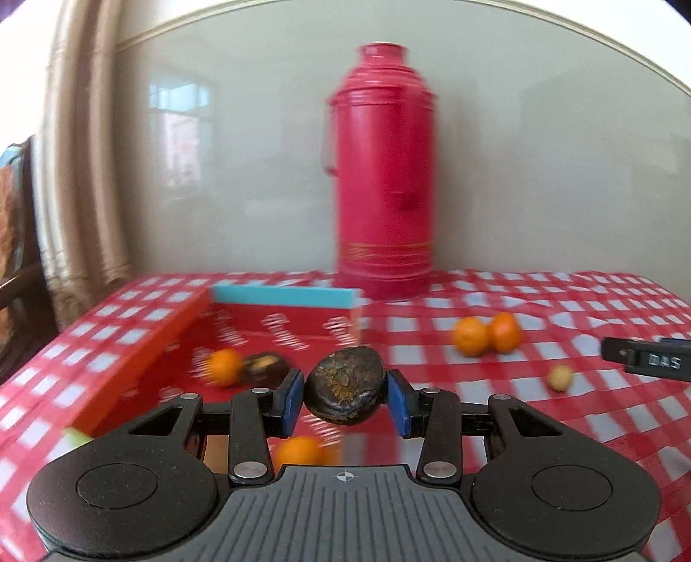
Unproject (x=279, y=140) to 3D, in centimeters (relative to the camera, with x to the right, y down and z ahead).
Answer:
(-10.6, -25.1, 46.6)

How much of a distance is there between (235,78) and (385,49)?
0.265 m

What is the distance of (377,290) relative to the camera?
396 millimetres

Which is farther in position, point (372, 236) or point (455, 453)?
point (372, 236)

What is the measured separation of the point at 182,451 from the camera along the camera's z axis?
6.2 cm

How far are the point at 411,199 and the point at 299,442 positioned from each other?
0.932ft

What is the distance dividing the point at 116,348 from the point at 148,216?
340mm

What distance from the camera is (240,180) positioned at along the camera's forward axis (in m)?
0.493

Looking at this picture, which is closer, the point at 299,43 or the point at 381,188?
the point at 381,188

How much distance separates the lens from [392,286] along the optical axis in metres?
0.393

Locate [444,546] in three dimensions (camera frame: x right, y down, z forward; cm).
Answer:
(1.6, 4.0, 3.9)

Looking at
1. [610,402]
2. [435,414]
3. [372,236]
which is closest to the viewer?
[435,414]

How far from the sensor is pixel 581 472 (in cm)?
4.9

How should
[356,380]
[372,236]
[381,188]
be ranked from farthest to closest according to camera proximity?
[372,236], [381,188], [356,380]

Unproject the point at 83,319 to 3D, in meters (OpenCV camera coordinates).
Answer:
(-0.375, 0.031, 0.350)

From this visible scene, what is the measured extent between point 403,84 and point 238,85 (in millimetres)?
305

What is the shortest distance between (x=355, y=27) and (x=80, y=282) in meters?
0.646

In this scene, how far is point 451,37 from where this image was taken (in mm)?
376

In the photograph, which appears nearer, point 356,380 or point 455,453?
point 455,453

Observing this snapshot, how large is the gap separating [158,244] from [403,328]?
48.8 cm

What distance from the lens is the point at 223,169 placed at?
0.487 metres

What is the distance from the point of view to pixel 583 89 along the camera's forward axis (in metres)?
0.373

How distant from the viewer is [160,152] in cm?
47.7
